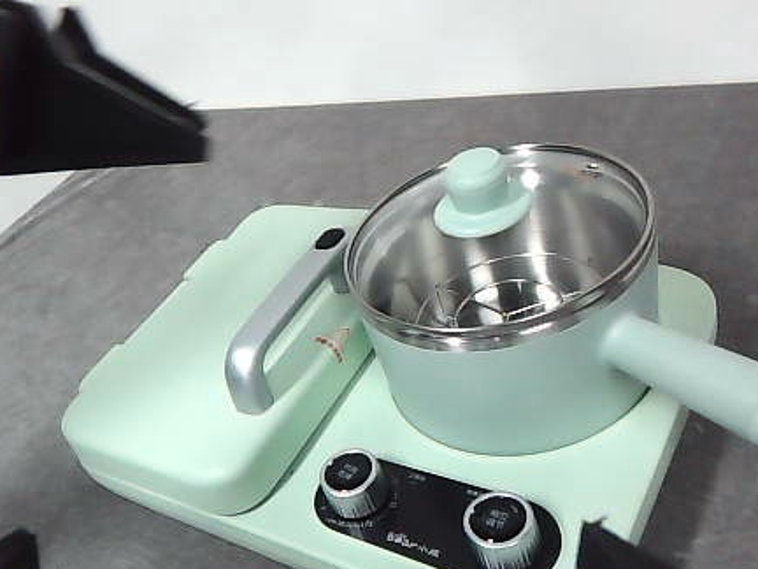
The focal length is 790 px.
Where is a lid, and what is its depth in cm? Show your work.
Location: (500, 243)
Endpoints: (354, 290), (649, 196)
Size in pixels = √((649 - 354)² + (290 - 196)²) = 310 px
Real size ≈ 15.3 cm
Depth = focal length × real size / size in pixels = 790 × 15.3 / 310 = 39.0 cm
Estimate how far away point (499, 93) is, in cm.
81.9
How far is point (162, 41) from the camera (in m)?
1.014
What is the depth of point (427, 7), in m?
0.799
